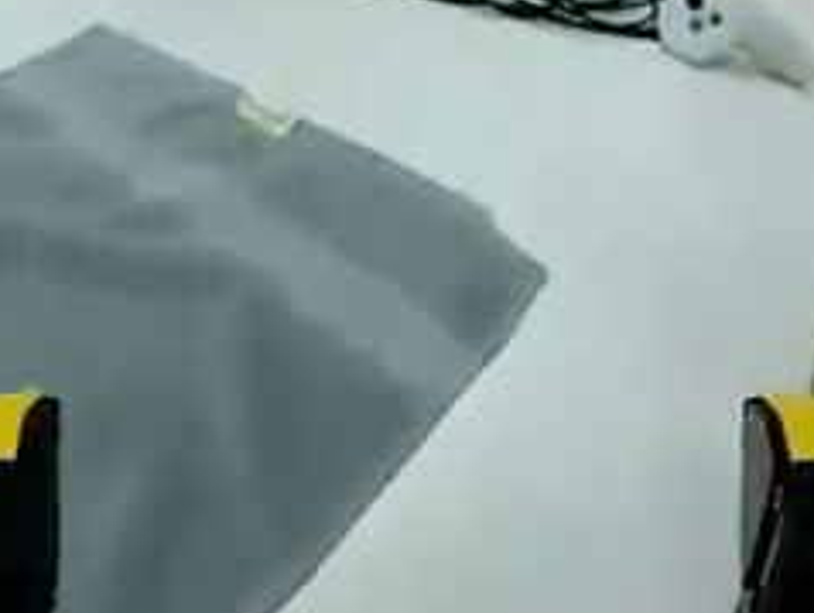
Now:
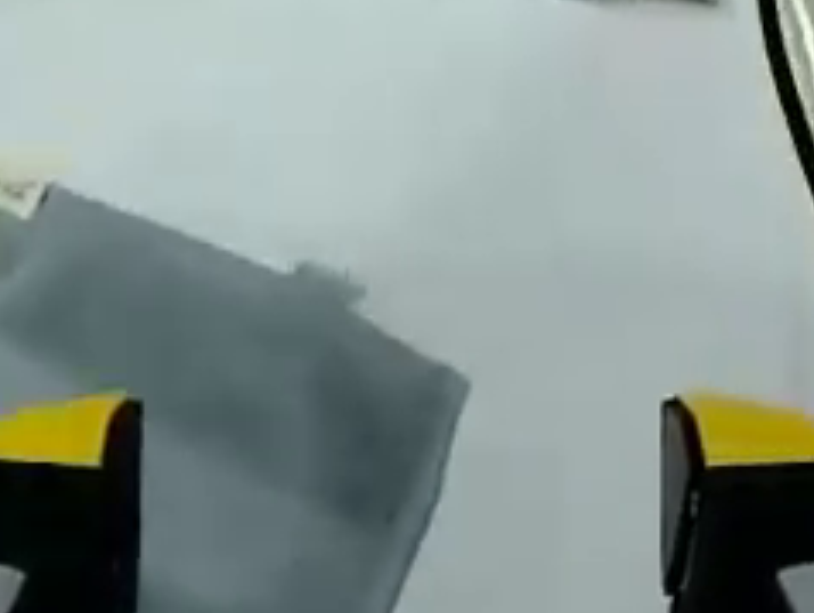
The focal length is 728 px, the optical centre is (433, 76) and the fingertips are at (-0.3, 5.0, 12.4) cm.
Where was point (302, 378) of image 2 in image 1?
[446, 249]
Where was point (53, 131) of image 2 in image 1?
[300, 87]
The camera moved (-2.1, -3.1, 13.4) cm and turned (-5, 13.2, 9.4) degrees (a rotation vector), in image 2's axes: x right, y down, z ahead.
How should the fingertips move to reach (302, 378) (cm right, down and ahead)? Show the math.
In image 1: (446, 249)
Lens distortion: too large to triangulate
Estimated depth ~ 19.6 cm
Right of the camera ~ -3.8 cm
Down from the camera ~ 8.7 cm
Offset = (right, down, depth) - fingertips = (-3.8, 8.7, 19.6) - (-0.3, 5.0, 12.4) = (-3.5, 3.7, 7.2) cm
Between the fingers? no
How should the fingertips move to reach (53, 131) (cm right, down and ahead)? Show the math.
In image 1: (300, 87)
Lens distortion: too large to triangulate
Estimated depth ~ 27.0 cm
Right of the camera ~ -15.7 cm
Down from the camera ~ 2.3 cm
Offset = (right, down, depth) - fingertips = (-15.7, 2.3, 27.0) - (-0.3, 5.0, 12.4) = (-15.4, -2.7, 14.6) cm
Between the fingers? no
